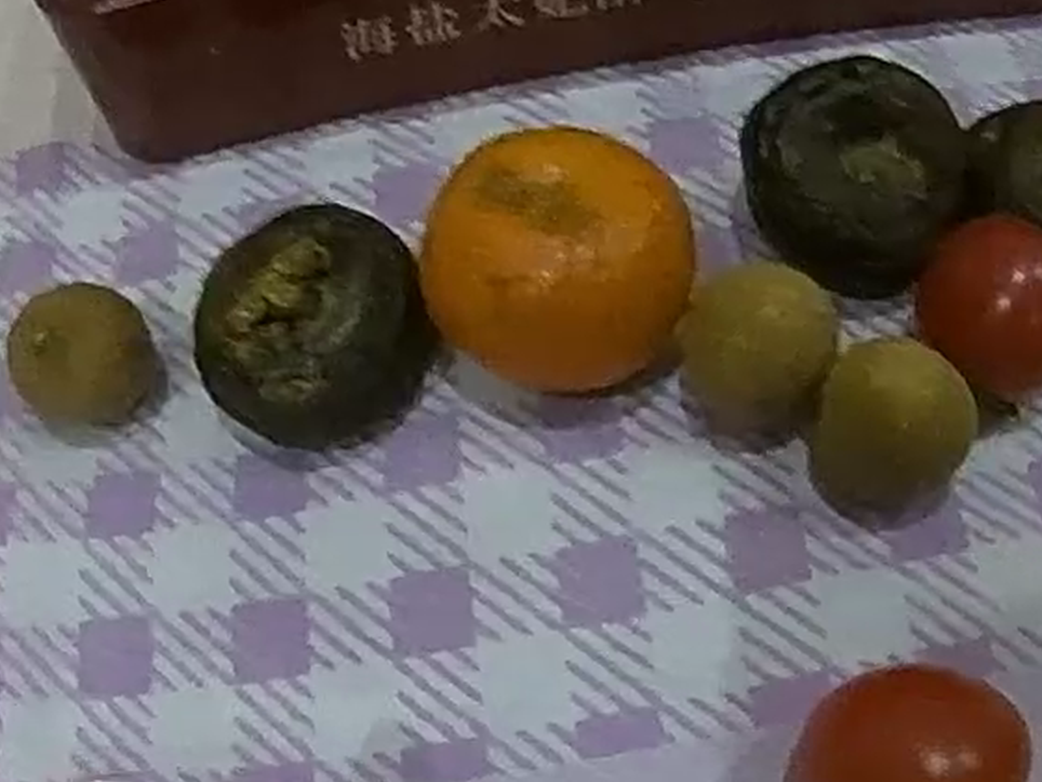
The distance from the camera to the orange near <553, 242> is 16 centimetres.
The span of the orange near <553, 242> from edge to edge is 4 centimetres.
